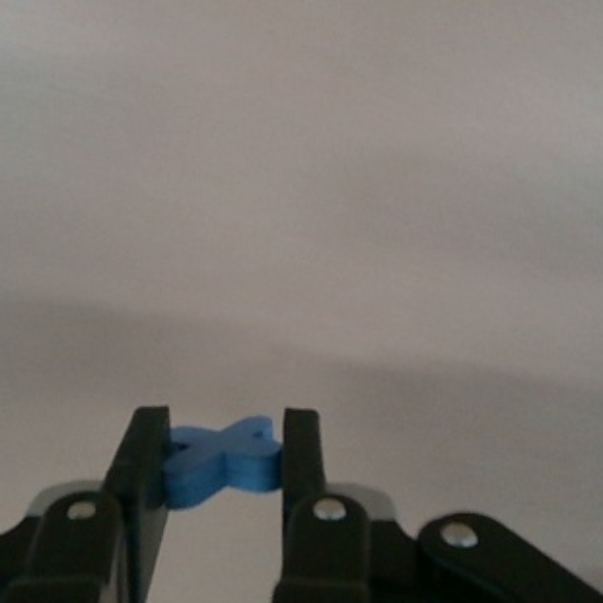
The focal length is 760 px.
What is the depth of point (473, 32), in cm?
22.0
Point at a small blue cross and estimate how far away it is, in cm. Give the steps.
Position in the image: (236, 458)
Edge pixels: (163, 470), (279, 453)
Span in the image = √((279 - 163)² + (470 - 453)²) = 117 px
Real span ≈ 2.3 cm
Distance from the camera = focal length × real span / span in the image = 760 × 2.3 / 117 = 14.9 cm
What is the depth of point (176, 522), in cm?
23.7
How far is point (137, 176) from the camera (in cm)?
22.8
